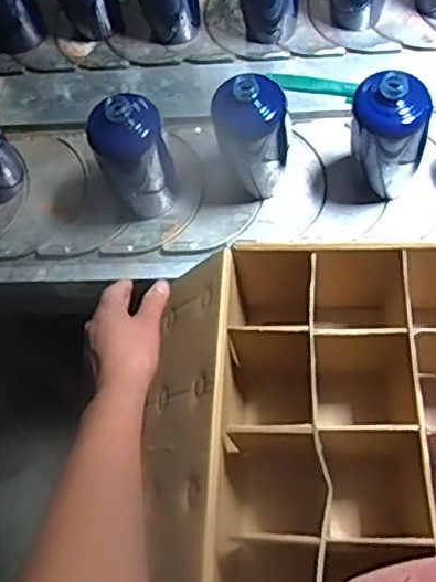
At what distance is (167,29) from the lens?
87.7cm

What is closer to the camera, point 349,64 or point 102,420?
point 102,420

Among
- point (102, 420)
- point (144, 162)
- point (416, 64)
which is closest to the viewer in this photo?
point (102, 420)

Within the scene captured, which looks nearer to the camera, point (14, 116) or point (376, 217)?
point (376, 217)

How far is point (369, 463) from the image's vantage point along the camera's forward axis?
764mm

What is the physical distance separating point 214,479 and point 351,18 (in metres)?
0.619

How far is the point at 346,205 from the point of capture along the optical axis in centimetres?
78.7

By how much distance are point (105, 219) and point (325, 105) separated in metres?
0.317

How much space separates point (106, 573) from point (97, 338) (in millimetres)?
205

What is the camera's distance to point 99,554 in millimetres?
443

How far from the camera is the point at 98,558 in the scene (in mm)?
442

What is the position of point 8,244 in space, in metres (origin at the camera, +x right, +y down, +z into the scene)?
(-0.257, -0.060, 0.825)

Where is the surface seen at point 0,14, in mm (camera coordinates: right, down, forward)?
(-302, -379, 865)

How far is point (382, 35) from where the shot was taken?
85.4cm

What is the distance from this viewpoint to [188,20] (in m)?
0.879

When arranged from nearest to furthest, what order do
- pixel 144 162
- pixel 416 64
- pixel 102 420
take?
pixel 102 420 → pixel 144 162 → pixel 416 64

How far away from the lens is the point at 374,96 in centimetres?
64.3

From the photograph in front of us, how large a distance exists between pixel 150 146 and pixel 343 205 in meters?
0.243

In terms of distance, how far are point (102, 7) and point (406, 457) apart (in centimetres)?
67.7

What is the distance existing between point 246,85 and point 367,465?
0.424m

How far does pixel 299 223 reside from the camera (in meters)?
0.787

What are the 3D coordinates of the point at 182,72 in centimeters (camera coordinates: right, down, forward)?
(-4.8, -29.6, 86.5)

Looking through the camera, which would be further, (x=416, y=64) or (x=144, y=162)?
(x=416, y=64)
